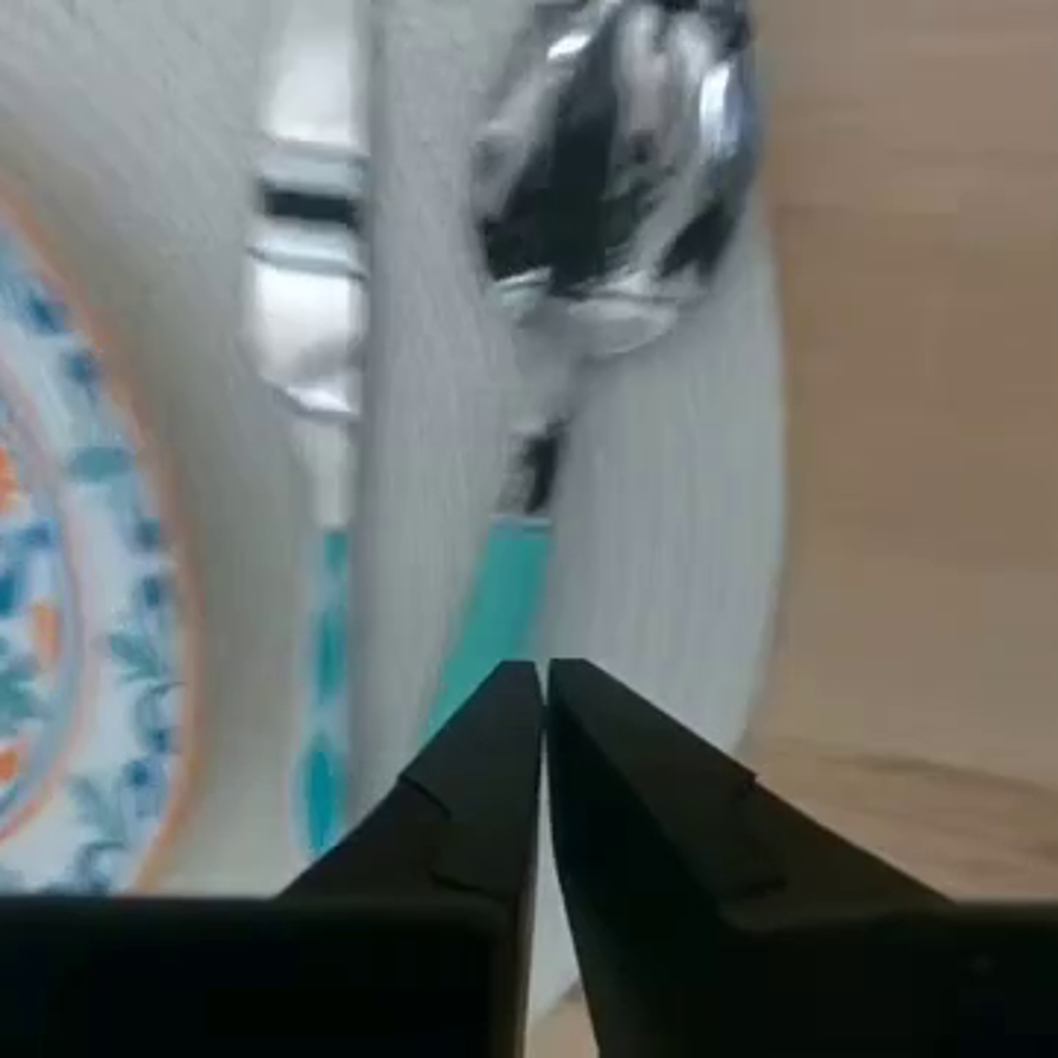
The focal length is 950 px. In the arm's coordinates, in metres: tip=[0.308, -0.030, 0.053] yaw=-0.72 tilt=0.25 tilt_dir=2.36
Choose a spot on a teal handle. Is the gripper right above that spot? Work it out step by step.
Teal handle: at (509, 583)
Going straight down, the gripper lands at: (587, 541)
Error right in the image ≈ -0.012 m
Error up in the image ≈ -0.006 m
Image right, in the arm's axes = (cos(yaw), sin(yaw)) = (cos(-0.72), sin(-0.72)) = (0.752, -0.659)
Image up, in the arm's axes = (-sin(yaw), cos(yaw)) = (0.659, 0.752)
Move = error right · image right + error up · image up = -0.012 · (0.752, -0.659) + (-0.006) · (0.659, 0.752) = (-0.013, 0.003) m
New position = tip + move = (0.308, -0.030) + (-0.013, 0.003) = (0.295, -0.027) m
Distance to move = √((-0.013)² + 0.003²) = 0.013 m
Lined up (within 0.02 m)? 0.013 < 0.02, so yes
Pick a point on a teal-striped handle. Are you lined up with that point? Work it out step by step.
Teal-striped handle: at (327, 747)
Going straight down, the gripper lands at: (587, 541)
Error right in the image ≈ -0.044 m
Error up in the image ≈ -0.041 m
Image right, in the arm's axes = (cos(yaw), sin(yaw)) = (cos(-0.72), sin(-0.72)) = (0.752, -0.659)
Image up, in the arm's axes = (-sin(yaw), cos(yaw)) = (0.659, 0.752)
Move = error right · image right + error up · image up = -0.044 · (0.752, -0.659) + (-0.041) · (0.659, 0.752) = (-0.060, -0.002) m
New position = tip + move = (0.308, -0.030) + (-0.060, -0.002) = (0.248, -0.032) m
Distance to move = √((-0.060)² + (-0.002)²) = 0.060 m
Lined up (within 0.02 m)? 0.060 ≥ 0.02, so no
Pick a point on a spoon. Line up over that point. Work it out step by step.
Spoon: at (621, 133)
Going straight down, the gripper lands at: (587, 541)
Error right in the image ≈ 0.003 m
Error up in the image ≈ 0.062 m
Image right, in the arm's axes = (cos(yaw), sin(yaw)) = (cos(-0.72), sin(-0.72)) = (0.752, -0.659)
Image up, in the arm's axes = (-sin(yaw), cos(yaw)) = (0.659, 0.752)
Move = error right · image right + error up · image up = 0.003 · (0.752, -0.659) + 0.062 · (0.659, 0.752) = (0.043, 0.045) m
New position = tip + move = (0.308, -0.030) + (0.043, 0.045) = (0.351, 0.015) m
Distance to move = √(0.043² + 0.045²) = 0.062 m
Lined up already (within 0.02 m)? 0.062 ≥ 0.02, so no
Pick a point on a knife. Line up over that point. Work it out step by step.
Knife: at (307, 283)
Going straight down, the gripper lands at: (587, 541)
Error right in the image ≈ -0.046 m
Error up in the image ≈ 0.041 m
Image right, in the arm's axes = (cos(yaw), sin(yaw)) = (cos(-0.72), sin(-0.72)) = (0.752, -0.659)
Image up, in the arm's axes = (-sin(yaw), cos(yaw)) = (0.659, 0.752)
Move = error right · image right + error up · image up = -0.046 · (0.752, -0.659) + 0.041 · (0.659, 0.752) = (-0.008, 0.061) m
New position = tip + move = (0.308, -0.030) + (-0.008, 0.061) = (0.300, 0.031) m
Distance to move = √((-0.008)² + 0.061²) = 0.062 m
Lined up already (within 0.02 m)? 0.062 ≥ 0.02, so no
